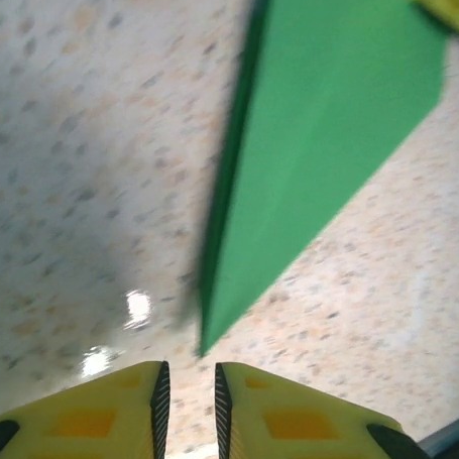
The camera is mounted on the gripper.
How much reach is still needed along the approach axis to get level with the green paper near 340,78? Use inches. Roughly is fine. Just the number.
3

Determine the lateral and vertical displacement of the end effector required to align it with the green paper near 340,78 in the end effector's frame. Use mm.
right by 48, then up by 61

